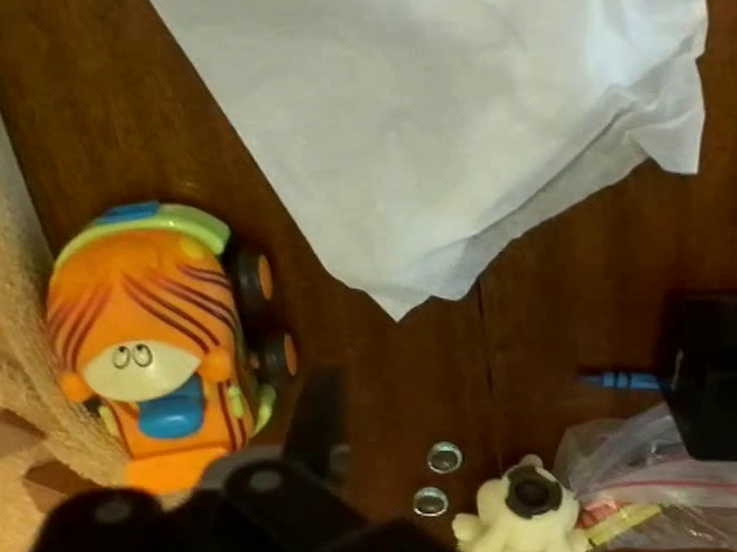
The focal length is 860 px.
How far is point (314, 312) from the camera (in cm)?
41.4
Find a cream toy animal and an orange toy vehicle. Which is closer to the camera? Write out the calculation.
Cream toy animal: pixel (521, 539), depth ≈ 41.9 cm
Orange toy vehicle: pixel (162, 368), depth ≈ 34.3 cm
Compare the depths: 34.3 < 41.9
Answer: orange toy vehicle
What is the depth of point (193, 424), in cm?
36.9
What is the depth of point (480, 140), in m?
0.357
